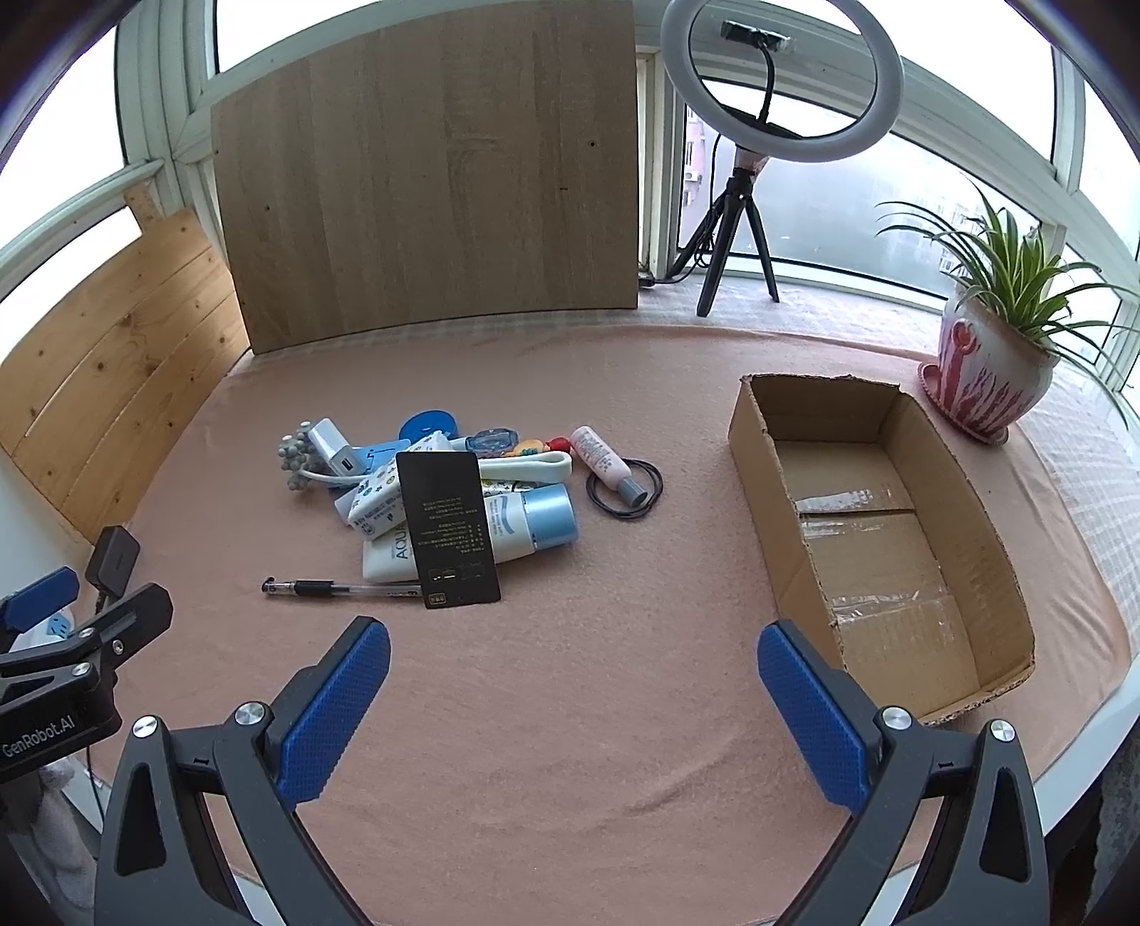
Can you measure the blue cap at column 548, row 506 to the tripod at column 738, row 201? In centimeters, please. about 43.1 cm
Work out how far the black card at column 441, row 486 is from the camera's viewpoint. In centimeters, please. about 25.2 cm
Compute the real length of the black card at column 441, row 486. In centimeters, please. about 9.4 cm
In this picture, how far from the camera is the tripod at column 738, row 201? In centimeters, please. about 40.5 cm
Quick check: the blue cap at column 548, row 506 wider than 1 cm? yes
